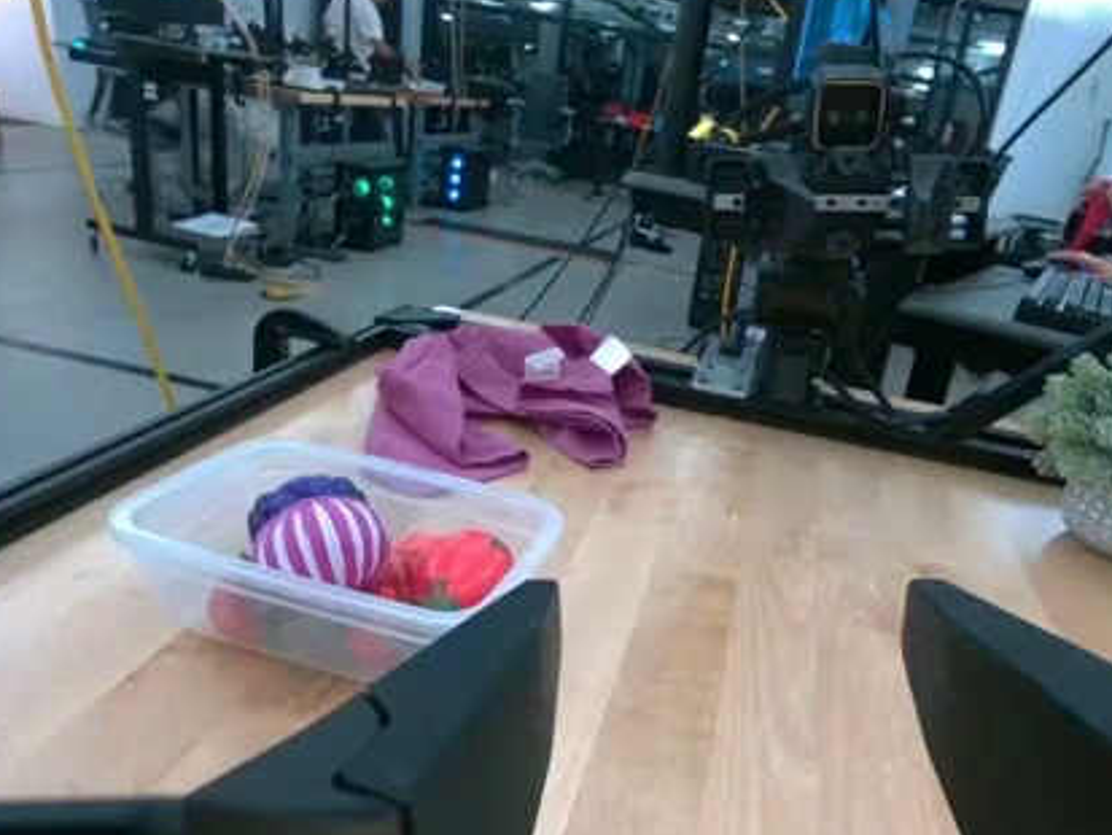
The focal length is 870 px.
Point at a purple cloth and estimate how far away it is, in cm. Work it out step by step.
Pixel: (453, 375)
Edges: (381, 399), (651, 405)
Span in the image = √((651 - 381)² + (405 - 399)²) = 270 px
True span ≈ 20.9 cm
Distance from the camera = focal length × true span / span in the image = 870 × 20.9 / 270 = 67.3 cm
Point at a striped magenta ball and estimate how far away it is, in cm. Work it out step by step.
Pixel: (321, 542)
Edges: (267, 523), (387, 553)
Span in the image = √((387 - 267)² + (553 - 523)²) = 124 px
True span ≈ 4.9 cm
Distance from the camera = focal length × true span / span in the image = 870 × 4.9 / 124 = 34.4 cm
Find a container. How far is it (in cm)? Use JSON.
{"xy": [335, 628], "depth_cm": 34.5}
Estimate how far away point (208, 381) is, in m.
2.896
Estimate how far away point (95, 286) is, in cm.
358.5
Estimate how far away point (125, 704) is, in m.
0.337
